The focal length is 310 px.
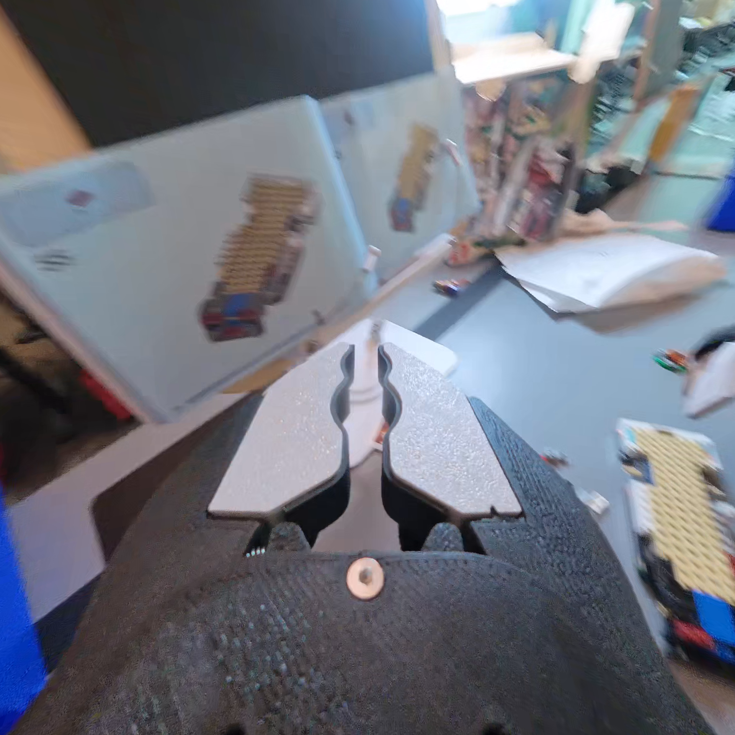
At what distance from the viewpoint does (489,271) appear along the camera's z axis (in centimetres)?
55.9

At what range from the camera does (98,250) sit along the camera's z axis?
0.137 metres

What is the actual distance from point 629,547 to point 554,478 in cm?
26.7

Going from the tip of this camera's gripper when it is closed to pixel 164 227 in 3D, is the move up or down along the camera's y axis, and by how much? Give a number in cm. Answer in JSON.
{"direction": "up", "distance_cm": 6.0}

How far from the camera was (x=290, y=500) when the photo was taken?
65mm

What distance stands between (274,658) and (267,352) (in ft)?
0.587

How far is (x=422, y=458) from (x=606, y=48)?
663 millimetres

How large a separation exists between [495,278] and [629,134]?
0.881m

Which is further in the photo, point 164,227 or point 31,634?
point 31,634

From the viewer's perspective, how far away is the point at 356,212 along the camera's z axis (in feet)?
0.778

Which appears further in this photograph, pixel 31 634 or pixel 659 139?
pixel 659 139

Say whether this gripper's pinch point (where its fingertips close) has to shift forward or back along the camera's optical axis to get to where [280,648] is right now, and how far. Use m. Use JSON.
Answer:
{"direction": "back", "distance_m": 0.102}

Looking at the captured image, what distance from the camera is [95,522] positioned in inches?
12.34

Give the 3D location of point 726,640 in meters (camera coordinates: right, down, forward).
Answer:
(0.221, 0.168, 0.190)

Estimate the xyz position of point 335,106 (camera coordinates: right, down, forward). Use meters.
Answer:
(-0.022, -0.179, 0.211)

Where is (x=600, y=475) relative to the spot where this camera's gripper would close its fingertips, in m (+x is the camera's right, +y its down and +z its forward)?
(0.217, 0.109, 0.142)

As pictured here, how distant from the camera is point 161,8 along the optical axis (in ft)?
0.480

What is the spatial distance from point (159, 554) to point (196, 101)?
0.208 meters

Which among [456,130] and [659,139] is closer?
[456,130]

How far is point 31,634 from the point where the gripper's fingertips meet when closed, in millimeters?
366

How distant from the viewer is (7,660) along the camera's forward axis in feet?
0.690

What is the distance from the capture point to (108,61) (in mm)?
138

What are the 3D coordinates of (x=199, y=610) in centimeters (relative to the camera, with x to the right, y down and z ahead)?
(-2.5, 3.6, 4.6)

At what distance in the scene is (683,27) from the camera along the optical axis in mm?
847

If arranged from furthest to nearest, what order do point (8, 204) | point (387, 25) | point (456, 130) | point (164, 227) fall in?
point (456, 130)
point (387, 25)
point (164, 227)
point (8, 204)

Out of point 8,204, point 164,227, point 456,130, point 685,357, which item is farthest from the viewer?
point 685,357

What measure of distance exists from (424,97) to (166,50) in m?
0.206
